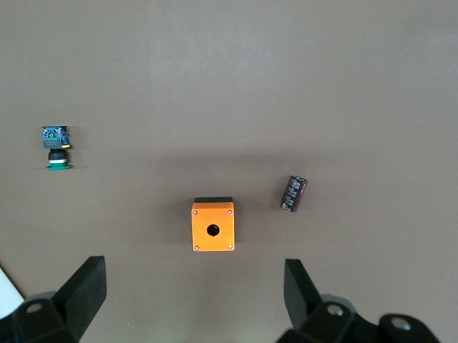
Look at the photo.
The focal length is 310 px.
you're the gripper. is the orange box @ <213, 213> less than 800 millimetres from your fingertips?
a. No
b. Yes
b.

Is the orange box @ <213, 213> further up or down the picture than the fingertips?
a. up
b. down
a.

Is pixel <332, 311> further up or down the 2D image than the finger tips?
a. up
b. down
b.

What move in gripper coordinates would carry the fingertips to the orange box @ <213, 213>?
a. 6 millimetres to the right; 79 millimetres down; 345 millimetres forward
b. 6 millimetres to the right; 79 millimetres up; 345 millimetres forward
a.

